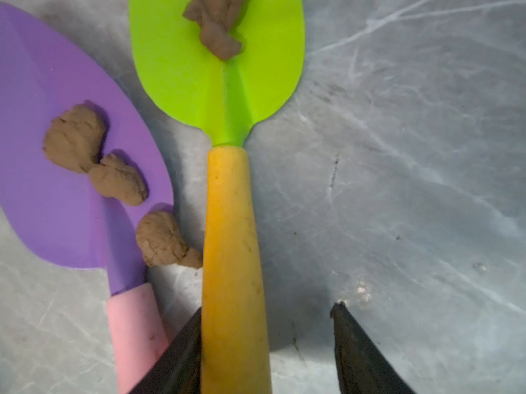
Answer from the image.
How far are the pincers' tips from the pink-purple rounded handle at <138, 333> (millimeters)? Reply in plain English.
Something like 56mm.

